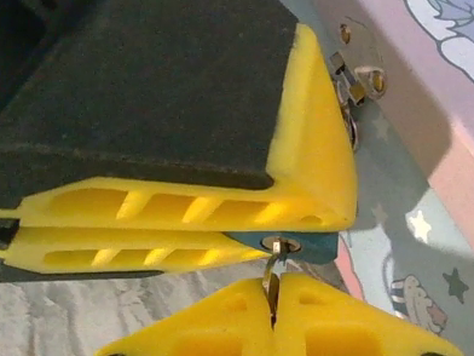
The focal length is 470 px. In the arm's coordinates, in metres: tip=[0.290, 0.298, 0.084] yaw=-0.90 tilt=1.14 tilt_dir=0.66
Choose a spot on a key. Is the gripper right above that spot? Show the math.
Key: pixel (269, 283)
Going straight down, the gripper lands at: (274, 303)
Offset right in the image ≈ -0.001 m
Offset up in the image ≈ 0.000 m
Image right, in the arm's axes = (cos(yaw), sin(yaw)) = (cos(-0.90), sin(-0.90)) = (0.622, -0.783)
Image up, in the arm's axes = (-sin(yaw), cos(yaw)) = (0.783, 0.622)
Move = offset right * image right + offset up * image up = -0.001 * (0.622, -0.783) + 0.000 * (0.783, 0.622) = (-0.001, 0.001) m
Target = tip + move = (0.290, 0.298) + (-0.001, 0.001) = (0.289, 0.299) m
Distance to move = sqrt((-0.001)^2 + 0.001^2) = 0.001 m
Lined up (within 0.02 m)? 0.001 < 0.02, so yes
